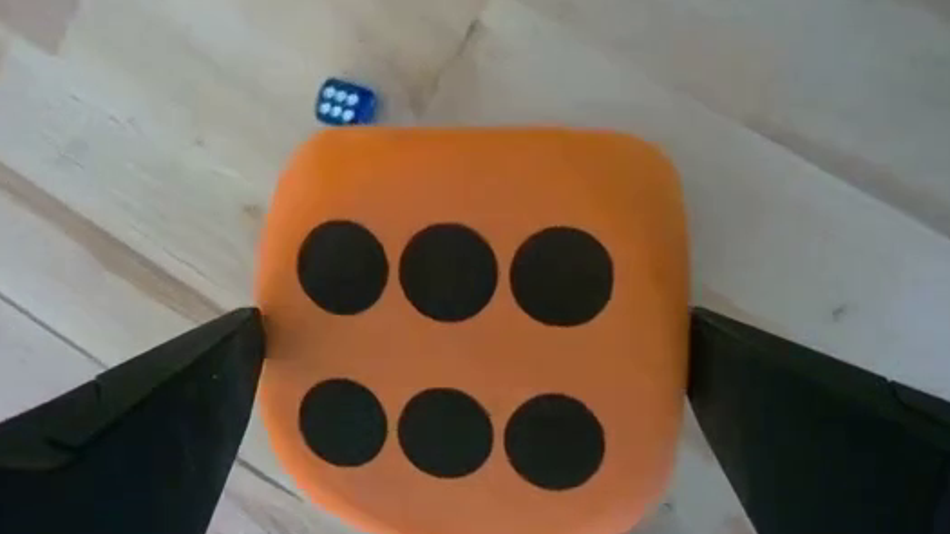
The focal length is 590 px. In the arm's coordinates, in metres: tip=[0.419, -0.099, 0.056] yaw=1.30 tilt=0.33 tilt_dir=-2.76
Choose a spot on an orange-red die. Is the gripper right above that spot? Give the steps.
Orange-red die: pixel (465, 192)
Spot straight below the gripper: (471, 328)
Gap right in the picture ≈ -0.001 m
Gap up in the picture ≈ 0.026 m
Picture right, in the arm's axes = (cos(yaw), sin(yaw)) = (cos(1.30), sin(1.30)) = (0.267, 0.964)
Picture up, in the arm's axes = (-sin(yaw), cos(yaw)) = (-0.964, 0.267)
Move = gap right × picture right + gap up × picture up = -0.001 × (0.267, 0.964) + 0.026 × (-0.964, 0.267) = (-0.025, 0.006) m
Goal = tip + move = (0.419, -0.099) + (-0.025, 0.006) = (0.394, -0.093) m
Length of the move = √((-0.025)² + 0.006²) = 0.026 m
Lined up (within 0.02 m)? 0.026 ≥ 0.02, so no
